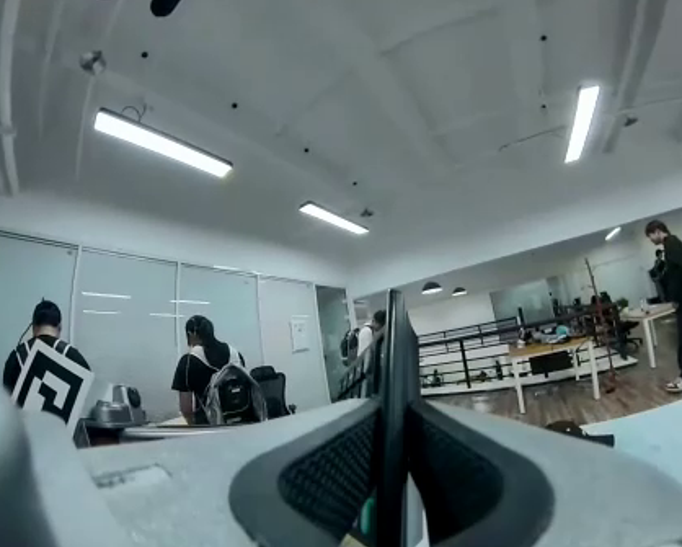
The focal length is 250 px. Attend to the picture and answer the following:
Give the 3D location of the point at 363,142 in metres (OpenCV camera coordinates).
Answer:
(0.228, -1.674, 2.963)

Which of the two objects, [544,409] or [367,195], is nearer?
[544,409]

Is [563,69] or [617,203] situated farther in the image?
[617,203]

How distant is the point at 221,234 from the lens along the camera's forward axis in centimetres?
331.8

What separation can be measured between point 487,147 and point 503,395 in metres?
3.62

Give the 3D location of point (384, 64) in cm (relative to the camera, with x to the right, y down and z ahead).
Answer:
(31.0, -200.0, 193.4)

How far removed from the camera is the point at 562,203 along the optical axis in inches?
109.40

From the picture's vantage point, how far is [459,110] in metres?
2.37

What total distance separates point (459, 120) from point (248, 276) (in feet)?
11.19

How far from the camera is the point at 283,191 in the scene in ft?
12.11

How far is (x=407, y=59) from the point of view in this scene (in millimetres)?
1861

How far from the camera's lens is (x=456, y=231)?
12.641ft

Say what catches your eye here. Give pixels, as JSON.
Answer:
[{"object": "black desktop calculator", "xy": [390, 412]}]

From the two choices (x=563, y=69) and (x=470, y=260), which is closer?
(x=563, y=69)

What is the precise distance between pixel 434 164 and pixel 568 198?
223.6cm

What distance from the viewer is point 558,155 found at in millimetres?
2698

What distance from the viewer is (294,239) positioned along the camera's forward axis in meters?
4.24

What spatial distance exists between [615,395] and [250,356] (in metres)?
4.36
